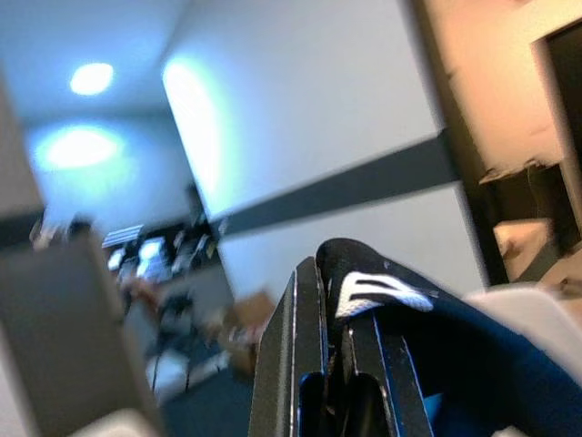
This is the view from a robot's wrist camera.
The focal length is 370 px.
Query: Estimate the real-world distance between the spot at pixel <362, 376> and the spot at pixel <310, 292>. Give it in inches. Round it. Use a full sentence.
Result: Between the spot at pixel <362, 376> and the spot at pixel <310, 292>, the distance is 1 inch.
Query: How far away does the spot at pixel <310, 292> sit from the point where this was shot? Give it in inches. Round it. Use a full sentence.
Result: Along the camera's viewing axis, the spot at pixel <310, 292> is 3 inches out.
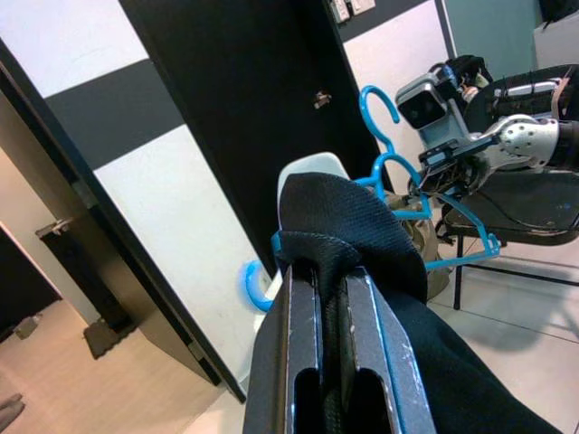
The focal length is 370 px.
Query: Estimate the real-world distance between the spot at pixel <362, 353> and the spot at pixel <495, 164>. Give it in inches. Round it. Use a full sentence.
Result: Between the spot at pixel <362, 353> and the spot at pixel <495, 164>, the distance is 17 inches.
Query: How far away does the spot at pixel <362, 353> sit from the point where this was shot? Give it in inches. Round it. Use a full sentence.
Result: Along the camera's viewing axis, the spot at pixel <362, 353> is 3 inches out.
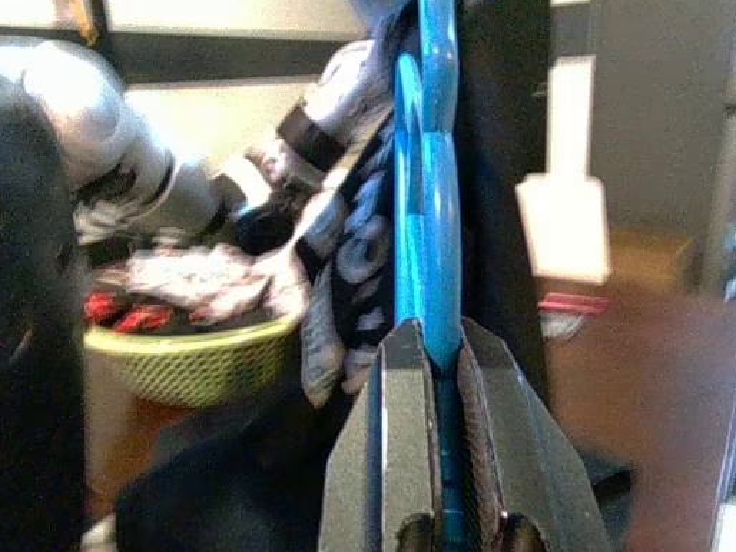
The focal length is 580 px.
Query: Estimate the real-world distance between the spot at pixel <436, 373> and the spot at pixel <514, 444>. Give it in inches. Round it. Use a full sentence.
Result: Between the spot at pixel <436, 373> and the spot at pixel <514, 444>, the distance is 1 inch.
Query: How far away does the spot at pixel <521, 408> sit from the point where this was shot? Give it in inches. Round it. Use a full sentence.
Result: Along the camera's viewing axis, the spot at pixel <521, 408> is 3 inches out.
